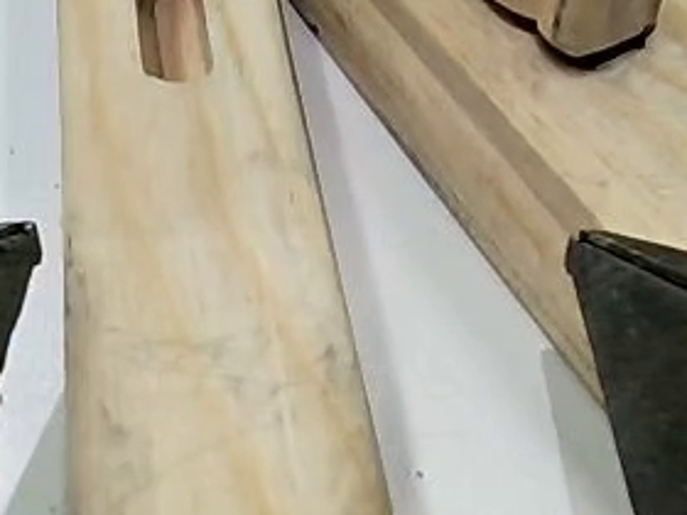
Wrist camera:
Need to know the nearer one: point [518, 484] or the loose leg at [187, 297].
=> the loose leg at [187, 297]
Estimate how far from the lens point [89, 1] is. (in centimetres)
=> 11.7 cm
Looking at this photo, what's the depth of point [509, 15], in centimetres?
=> 13.1 cm
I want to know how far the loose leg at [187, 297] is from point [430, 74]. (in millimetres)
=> 63 mm
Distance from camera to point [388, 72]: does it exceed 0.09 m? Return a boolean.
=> true
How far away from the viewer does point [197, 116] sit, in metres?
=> 0.108 m
